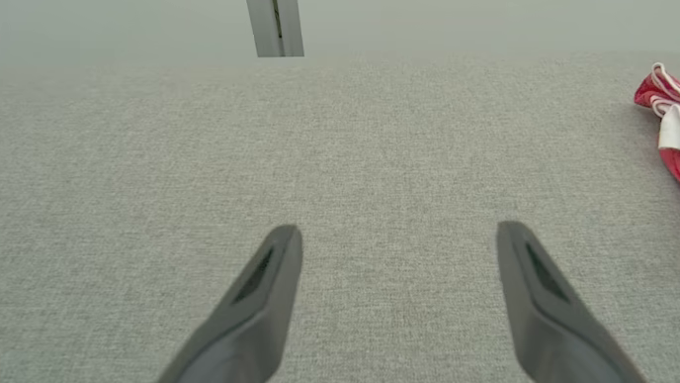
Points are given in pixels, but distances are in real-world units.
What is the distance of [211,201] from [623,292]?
216mm

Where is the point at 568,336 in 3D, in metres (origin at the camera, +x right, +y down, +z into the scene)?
(0.037, 0.024, 0.076)

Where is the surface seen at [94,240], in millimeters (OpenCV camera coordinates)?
(-127, 26, 262)

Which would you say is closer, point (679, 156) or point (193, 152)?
point (679, 156)

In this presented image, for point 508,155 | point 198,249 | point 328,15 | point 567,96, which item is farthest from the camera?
point 328,15

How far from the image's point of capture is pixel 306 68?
44.0 centimetres

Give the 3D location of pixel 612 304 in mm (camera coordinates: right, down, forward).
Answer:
(122, 51, 208)

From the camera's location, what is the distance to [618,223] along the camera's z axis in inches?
9.69

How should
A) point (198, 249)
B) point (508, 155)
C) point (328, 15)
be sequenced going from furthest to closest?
point (328, 15) > point (508, 155) > point (198, 249)

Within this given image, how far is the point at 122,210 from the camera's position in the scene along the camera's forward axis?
27.8 cm

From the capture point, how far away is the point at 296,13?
759 mm

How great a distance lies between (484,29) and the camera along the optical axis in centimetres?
73.7

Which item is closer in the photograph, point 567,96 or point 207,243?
point 207,243

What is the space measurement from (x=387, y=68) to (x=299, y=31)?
1.275 ft

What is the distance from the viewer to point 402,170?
0.293 meters

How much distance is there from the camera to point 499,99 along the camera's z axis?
365 mm

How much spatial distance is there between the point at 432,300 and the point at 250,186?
0.128 meters

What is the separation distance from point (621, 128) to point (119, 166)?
1.092 feet

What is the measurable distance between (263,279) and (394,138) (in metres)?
0.243

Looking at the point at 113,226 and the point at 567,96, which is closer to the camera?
the point at 113,226

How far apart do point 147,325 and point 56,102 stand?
26.8 cm

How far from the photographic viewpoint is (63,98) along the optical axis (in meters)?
0.413

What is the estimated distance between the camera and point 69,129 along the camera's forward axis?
1.185ft
